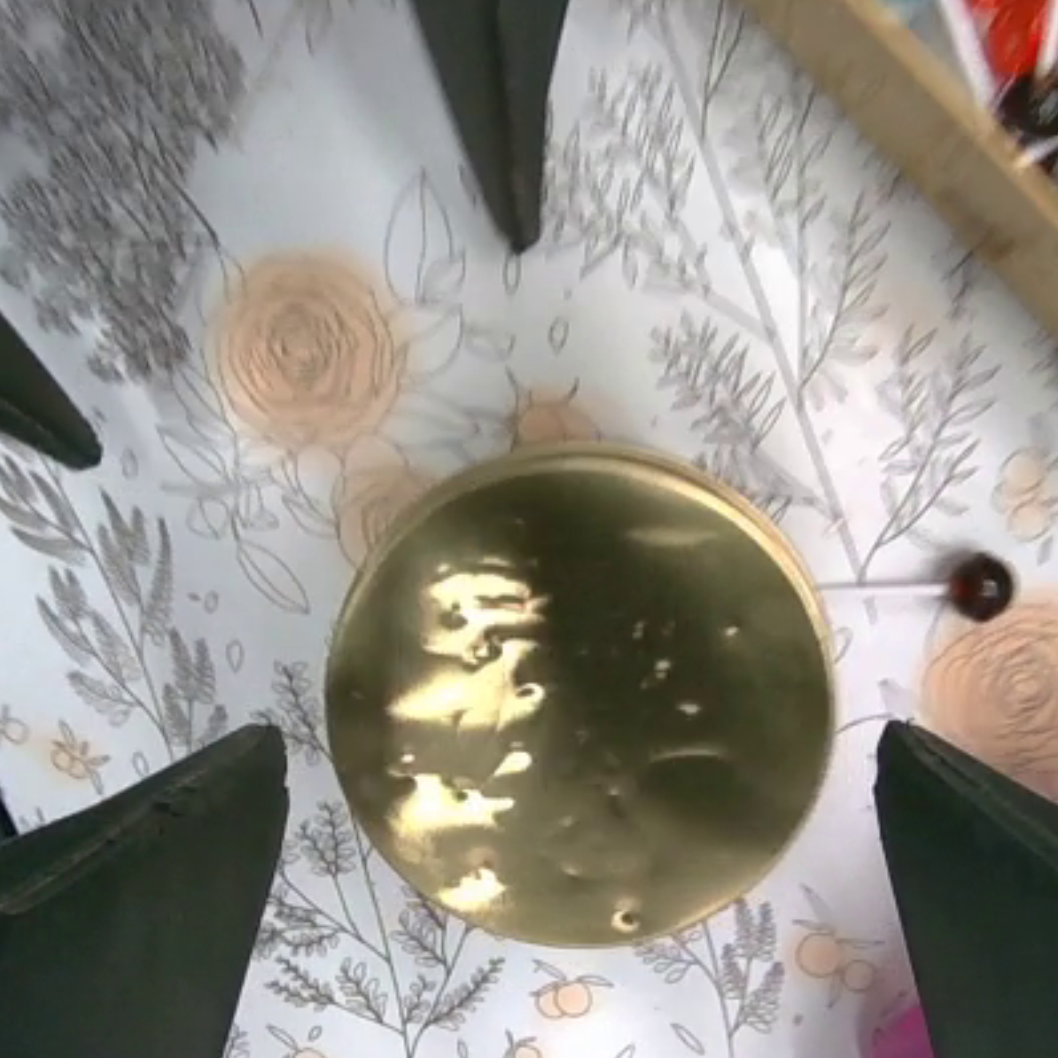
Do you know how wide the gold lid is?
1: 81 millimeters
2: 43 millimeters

1

